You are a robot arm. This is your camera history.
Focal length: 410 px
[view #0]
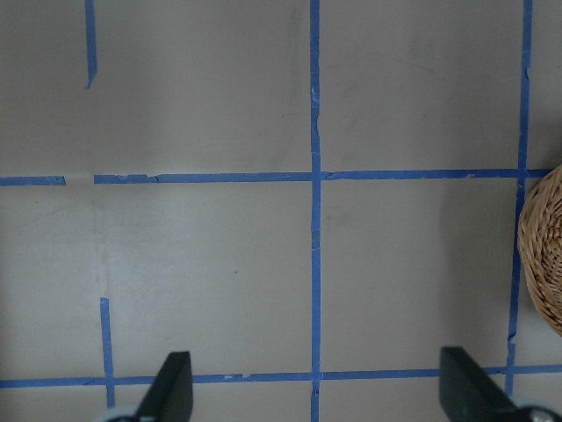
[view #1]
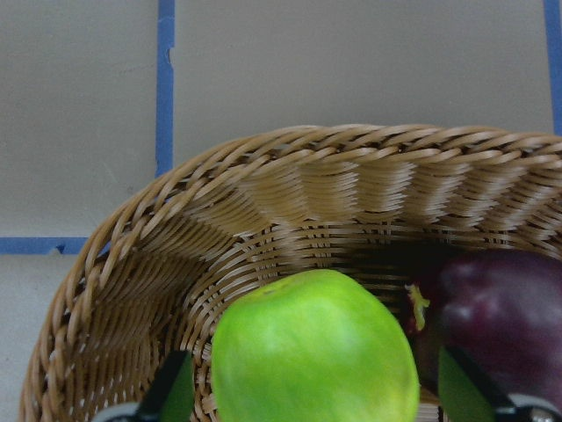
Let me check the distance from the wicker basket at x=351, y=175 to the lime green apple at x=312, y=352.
Close to 76 mm.
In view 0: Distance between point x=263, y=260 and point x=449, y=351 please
My estimate is 342 mm.
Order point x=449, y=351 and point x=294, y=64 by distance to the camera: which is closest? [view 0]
Point x=449, y=351 is closer to the camera.
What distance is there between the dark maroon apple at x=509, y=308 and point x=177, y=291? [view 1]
Estimated: 151 mm.
